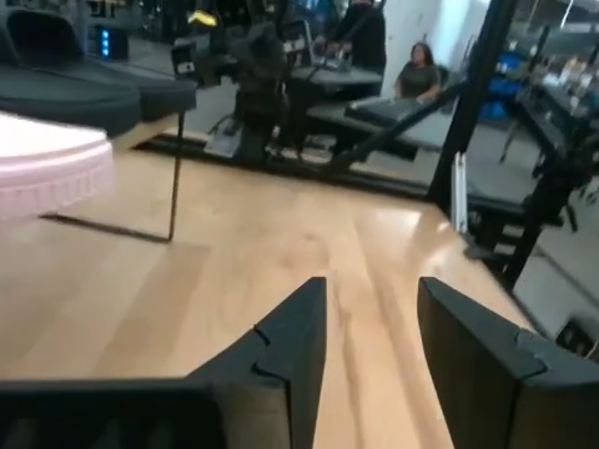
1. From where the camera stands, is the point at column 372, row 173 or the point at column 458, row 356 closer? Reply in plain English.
The point at column 458, row 356 is closer.
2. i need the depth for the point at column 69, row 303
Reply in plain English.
35.9 cm.
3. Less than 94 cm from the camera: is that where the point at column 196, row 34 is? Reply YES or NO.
YES
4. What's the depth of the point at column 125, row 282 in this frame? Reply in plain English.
Depth: 39.7 cm.
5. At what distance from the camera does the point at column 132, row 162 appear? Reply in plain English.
Approximately 67.3 cm.
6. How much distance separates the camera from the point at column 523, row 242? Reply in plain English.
The depth is 74.8 cm.
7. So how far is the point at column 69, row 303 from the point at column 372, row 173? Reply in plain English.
roughly 56.9 cm
